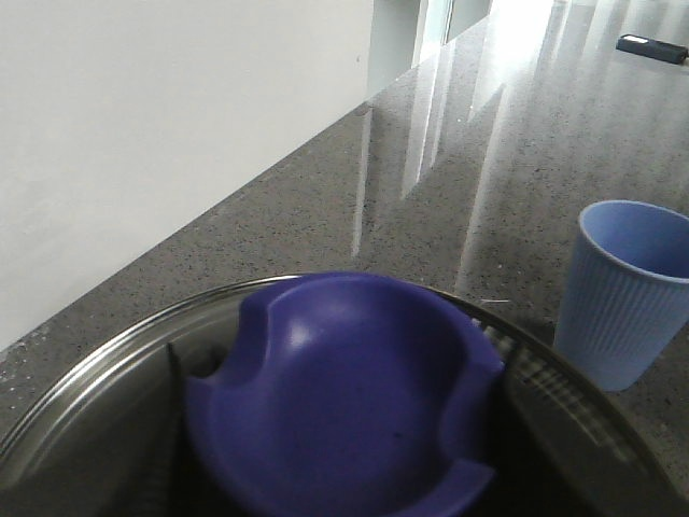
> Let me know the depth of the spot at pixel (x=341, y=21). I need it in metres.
Around 0.61 meters.
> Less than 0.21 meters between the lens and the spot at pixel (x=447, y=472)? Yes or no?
yes
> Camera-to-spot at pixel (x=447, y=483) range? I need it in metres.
0.09 meters.
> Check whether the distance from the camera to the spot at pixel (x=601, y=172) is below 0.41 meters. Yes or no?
no
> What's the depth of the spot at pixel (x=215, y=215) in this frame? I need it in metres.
The depth is 0.48 meters.
